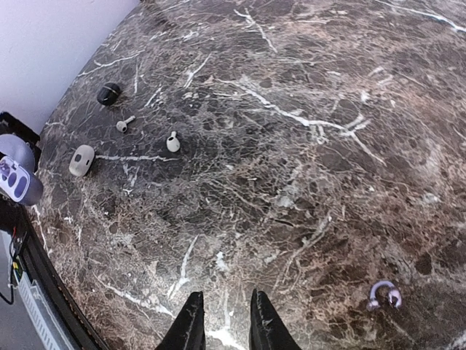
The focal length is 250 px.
Input: Counting pixel columns from the left edge, does the white earbud near (121,125) come after the middle column?
Output: no
Input: Which side border of the image, left or right, has more space between it and the white earbud near (121,125)?
Output: right
